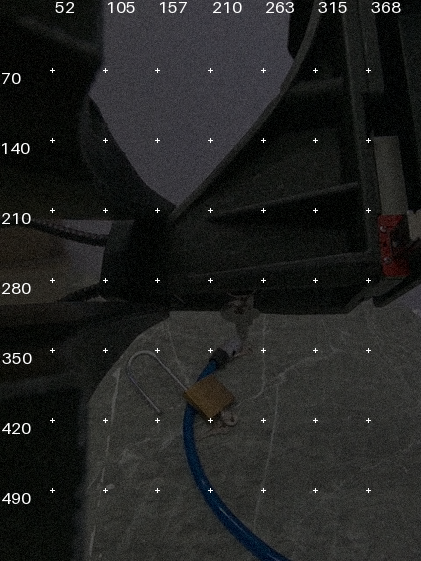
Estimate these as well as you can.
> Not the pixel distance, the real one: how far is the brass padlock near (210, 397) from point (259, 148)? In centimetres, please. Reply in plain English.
The distance is about 38.1cm.
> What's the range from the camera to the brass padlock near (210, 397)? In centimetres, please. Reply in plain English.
Roughly 46.0cm from the viewpoint.
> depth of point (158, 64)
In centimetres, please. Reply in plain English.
The camera is 59.5cm from point (158, 64).
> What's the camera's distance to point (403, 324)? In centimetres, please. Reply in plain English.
Somewhere near 76.1cm.
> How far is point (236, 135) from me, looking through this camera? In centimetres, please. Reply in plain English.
It's roughly 65.5cm from the lens.
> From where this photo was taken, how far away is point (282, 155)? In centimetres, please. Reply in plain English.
Around 12.7cm.
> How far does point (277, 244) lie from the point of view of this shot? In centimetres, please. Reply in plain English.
Estimated at 12.0cm.
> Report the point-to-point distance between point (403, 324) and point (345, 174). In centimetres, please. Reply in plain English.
Looks like 74.1cm.
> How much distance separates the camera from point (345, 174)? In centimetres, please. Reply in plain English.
It's roughly 11.7cm from the lens.
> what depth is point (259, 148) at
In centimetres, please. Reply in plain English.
12.9cm from the camera.
